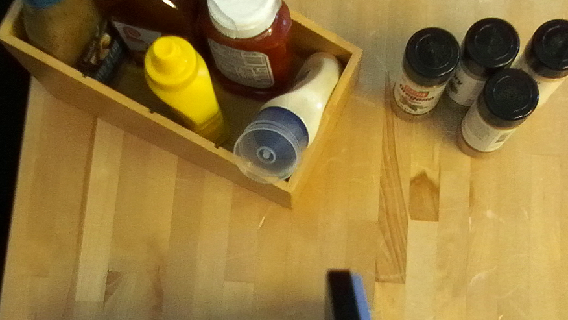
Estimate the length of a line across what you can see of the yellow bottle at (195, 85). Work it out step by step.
Physical span ≈ 3.9 cm
Endpoints: (170, 106), (209, 74)
Span in pixels = √((209 − 170)² + (106 − 74)²) = 50 px
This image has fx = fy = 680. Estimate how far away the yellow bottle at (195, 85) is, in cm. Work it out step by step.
Distance = focal length × physical span ÷ span in pixels = 680 × 3.9 ÷ 50 = 53.0 cm
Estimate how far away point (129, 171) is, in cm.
66.4
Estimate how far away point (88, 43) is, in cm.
58.4
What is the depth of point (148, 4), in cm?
53.3
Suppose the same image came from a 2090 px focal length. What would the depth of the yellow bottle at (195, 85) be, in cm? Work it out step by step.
Distance = focal length × physical span ÷ span in pixels = 2090 × 3.9 ÷ 50 = 163.0 cm
